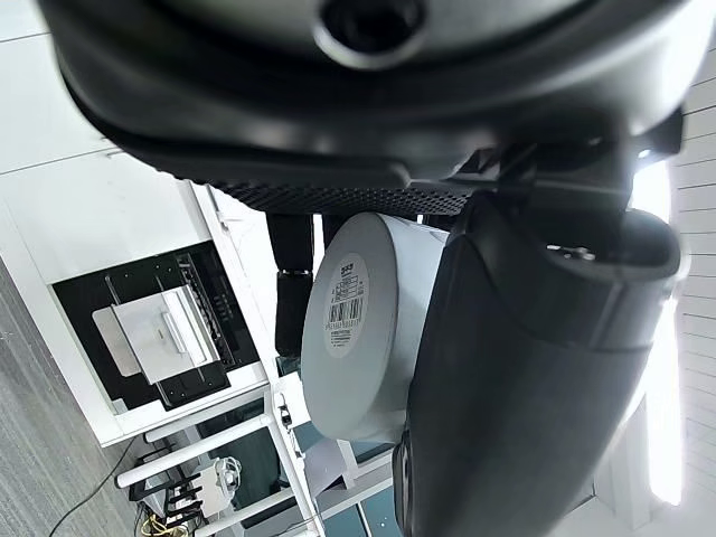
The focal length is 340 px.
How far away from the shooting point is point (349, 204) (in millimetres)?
105

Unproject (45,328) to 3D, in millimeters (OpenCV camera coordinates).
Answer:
(-1269, 180, 1294)

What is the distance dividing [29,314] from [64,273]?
19.6cm

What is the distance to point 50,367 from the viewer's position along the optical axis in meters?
1.310

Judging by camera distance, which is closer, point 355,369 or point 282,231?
point 355,369

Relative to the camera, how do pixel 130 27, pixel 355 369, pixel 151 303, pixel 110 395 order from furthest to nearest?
pixel 110 395
pixel 151 303
pixel 355 369
pixel 130 27

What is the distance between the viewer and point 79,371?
1352 mm

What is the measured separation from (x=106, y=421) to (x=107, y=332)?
1.635 ft

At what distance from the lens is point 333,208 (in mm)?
108

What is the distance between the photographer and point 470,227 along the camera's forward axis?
0.203ft

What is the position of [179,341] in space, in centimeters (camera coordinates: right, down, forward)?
(-69.0, 21.2, 119.5)

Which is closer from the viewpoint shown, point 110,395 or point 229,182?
point 229,182

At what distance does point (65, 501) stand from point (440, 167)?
1.773 m

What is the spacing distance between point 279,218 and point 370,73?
0.094m

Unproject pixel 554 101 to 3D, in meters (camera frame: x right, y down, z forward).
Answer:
(0.024, -0.024, 0.046)

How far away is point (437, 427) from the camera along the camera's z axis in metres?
0.067

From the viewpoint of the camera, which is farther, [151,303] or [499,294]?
[151,303]

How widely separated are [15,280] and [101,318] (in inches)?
16.13

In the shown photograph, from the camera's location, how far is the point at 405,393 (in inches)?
3.14

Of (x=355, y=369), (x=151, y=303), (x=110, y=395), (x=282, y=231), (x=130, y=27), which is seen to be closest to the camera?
(x=130, y=27)

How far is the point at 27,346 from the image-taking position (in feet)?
4.150

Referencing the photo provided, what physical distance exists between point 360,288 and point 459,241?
0.038m

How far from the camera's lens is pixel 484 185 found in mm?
76
